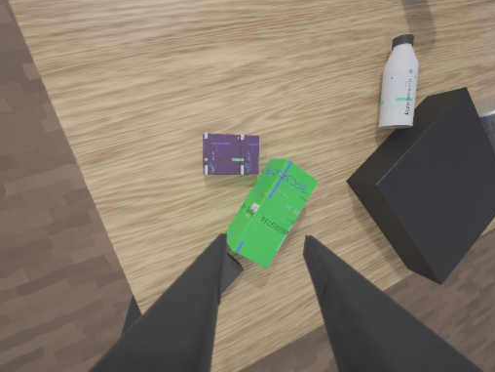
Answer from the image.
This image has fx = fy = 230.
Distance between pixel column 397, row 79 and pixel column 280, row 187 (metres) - 0.267 meters
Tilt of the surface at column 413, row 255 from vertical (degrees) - 0°
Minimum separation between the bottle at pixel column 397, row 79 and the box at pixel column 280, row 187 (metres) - 0.169 meters
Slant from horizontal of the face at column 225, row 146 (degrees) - 0°
